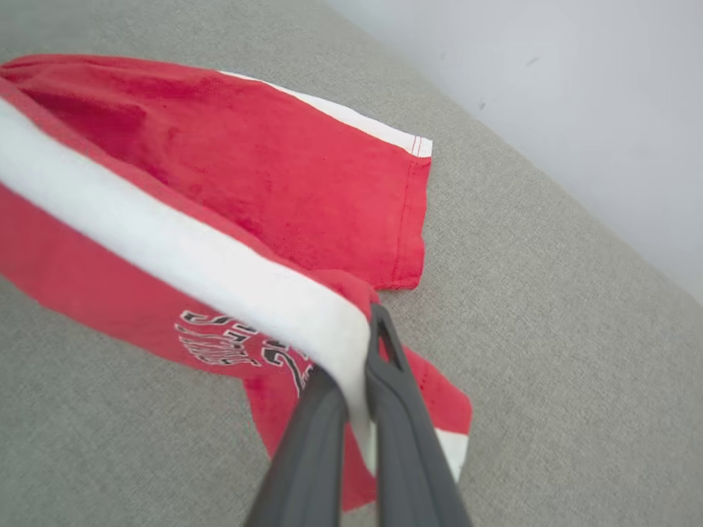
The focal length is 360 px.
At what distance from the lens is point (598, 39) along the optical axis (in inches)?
14.85

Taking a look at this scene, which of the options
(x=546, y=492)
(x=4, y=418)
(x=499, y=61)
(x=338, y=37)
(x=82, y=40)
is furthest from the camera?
(x=499, y=61)

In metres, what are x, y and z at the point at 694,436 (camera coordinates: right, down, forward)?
(0.258, 0.131, 0.252)

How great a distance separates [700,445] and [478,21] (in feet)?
1.648

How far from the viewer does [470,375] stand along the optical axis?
22.6cm

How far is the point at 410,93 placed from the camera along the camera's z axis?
1.124 ft

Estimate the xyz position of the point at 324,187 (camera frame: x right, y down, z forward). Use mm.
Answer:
(-20, -54, 255)

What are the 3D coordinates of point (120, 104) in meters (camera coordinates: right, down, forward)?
(-0.141, -0.097, 0.221)

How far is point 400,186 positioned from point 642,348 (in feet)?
0.757

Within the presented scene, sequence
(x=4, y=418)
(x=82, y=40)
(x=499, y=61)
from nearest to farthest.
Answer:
(x=4, y=418), (x=82, y=40), (x=499, y=61)

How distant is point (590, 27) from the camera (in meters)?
0.376

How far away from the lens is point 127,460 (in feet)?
0.591

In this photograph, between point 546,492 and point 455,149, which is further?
point 455,149

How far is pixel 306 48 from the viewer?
329 mm

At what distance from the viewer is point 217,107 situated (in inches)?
10.16

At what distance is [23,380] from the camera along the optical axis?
18.8 cm

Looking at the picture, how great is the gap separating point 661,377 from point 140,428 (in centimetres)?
35.7

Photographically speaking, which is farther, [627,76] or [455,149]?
[627,76]

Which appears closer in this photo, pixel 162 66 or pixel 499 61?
pixel 162 66

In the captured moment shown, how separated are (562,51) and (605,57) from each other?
0.047 meters

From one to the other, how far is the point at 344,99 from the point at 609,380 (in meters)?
0.302

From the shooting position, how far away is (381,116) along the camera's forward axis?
1.016 ft

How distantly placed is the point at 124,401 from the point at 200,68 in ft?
0.738
